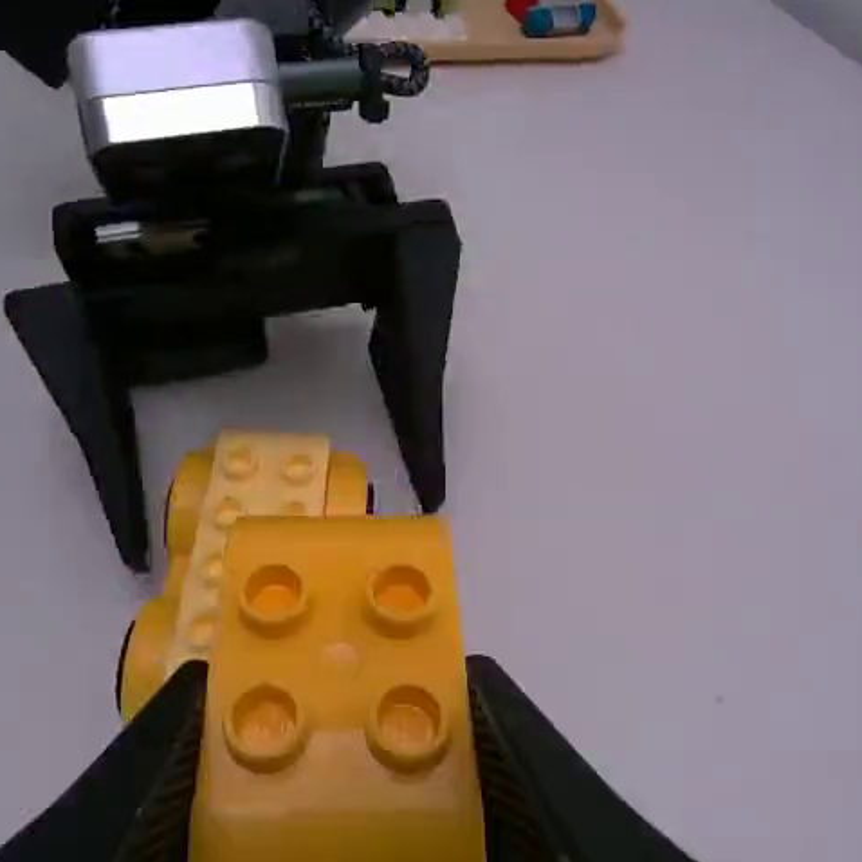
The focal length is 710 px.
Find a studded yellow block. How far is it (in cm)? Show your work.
Position in the image: (339, 738)
Edges: (208, 691), (466, 691)
Size in the image = 466 - 208 = 258 px
Physical size: about 3.1 cm
Depth = focal length * physical size / size in the image = 710 * 3.1 / 258 = 8.5 cm
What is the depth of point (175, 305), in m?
0.224
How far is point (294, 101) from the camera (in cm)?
16.2
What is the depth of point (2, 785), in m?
0.177
